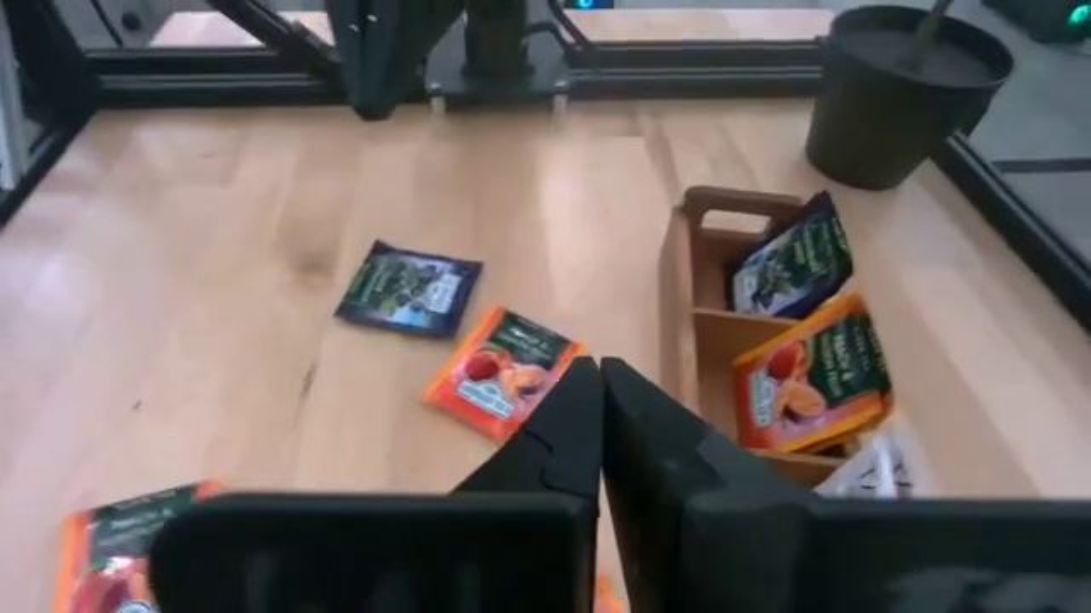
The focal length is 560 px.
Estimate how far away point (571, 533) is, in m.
0.035
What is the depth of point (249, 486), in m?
0.271
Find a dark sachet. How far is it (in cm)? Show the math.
Position in the image: (411, 288)
Endpoints: (353, 279), (465, 303)
Size in pixels = √((465 - 353)² + (303 - 279)²) = 115 px
Actual size ≈ 7.5 cm
Depth = focal length · actual size / size in pixels = 560 · 7.5 / 115 = 36.5 cm
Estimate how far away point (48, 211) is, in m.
0.392
